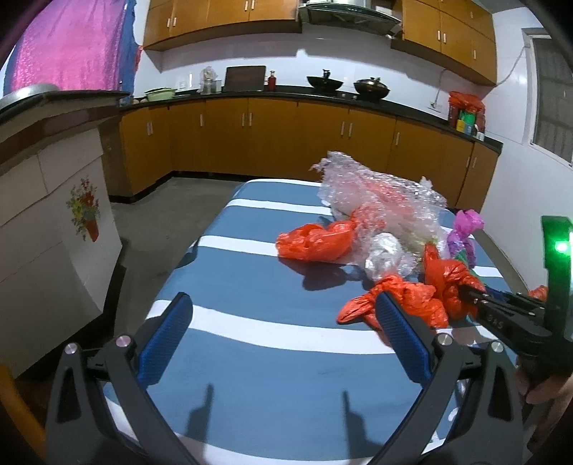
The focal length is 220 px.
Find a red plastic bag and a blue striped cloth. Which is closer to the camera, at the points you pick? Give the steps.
Red plastic bag: at (309, 243), depth ≈ 22.7 cm
Blue striped cloth: at (263, 381), depth ≈ 14.8 cm
Comparison: 14.8 < 22.7
Answer: blue striped cloth
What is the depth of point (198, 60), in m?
1.635
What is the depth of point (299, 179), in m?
1.705
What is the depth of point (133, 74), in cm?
123.8
